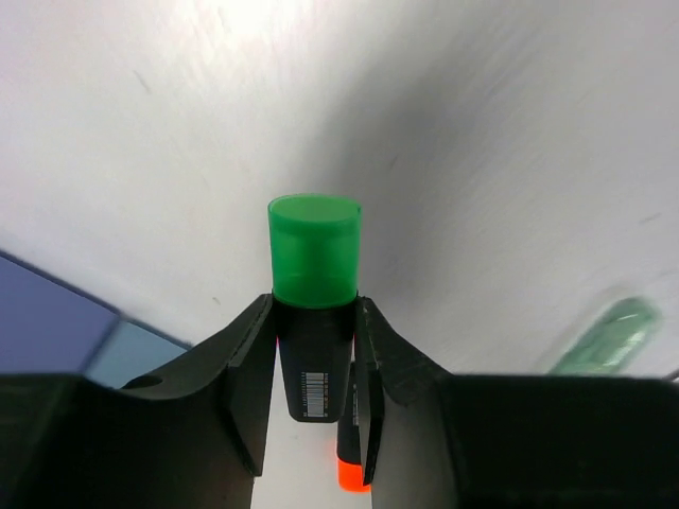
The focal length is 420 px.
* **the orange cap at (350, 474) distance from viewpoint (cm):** 26.6
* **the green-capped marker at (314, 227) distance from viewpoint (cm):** 11.9
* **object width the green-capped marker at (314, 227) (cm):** 2.7
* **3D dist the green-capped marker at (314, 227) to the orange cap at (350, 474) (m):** 0.209
